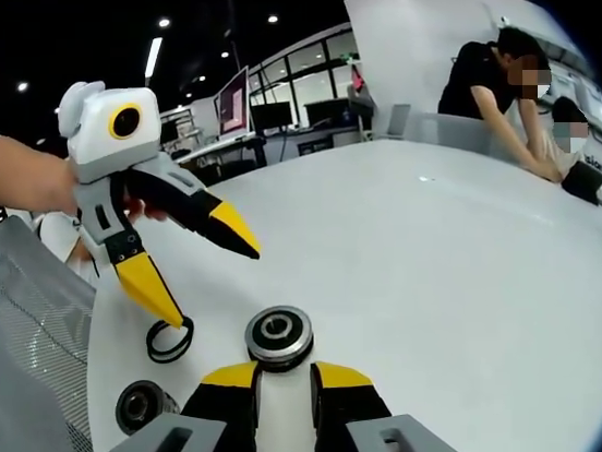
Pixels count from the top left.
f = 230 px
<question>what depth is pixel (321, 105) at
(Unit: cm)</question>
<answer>Maybe 273.4 cm.</answer>
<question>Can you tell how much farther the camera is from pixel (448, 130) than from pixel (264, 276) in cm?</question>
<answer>Looks like 58.3 cm.</answer>
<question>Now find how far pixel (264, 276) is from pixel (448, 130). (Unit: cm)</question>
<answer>Straight line: 100.0 cm.</answer>
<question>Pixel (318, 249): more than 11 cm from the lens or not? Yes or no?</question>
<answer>Yes</answer>
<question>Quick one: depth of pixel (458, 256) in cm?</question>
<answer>17.8 cm.</answer>
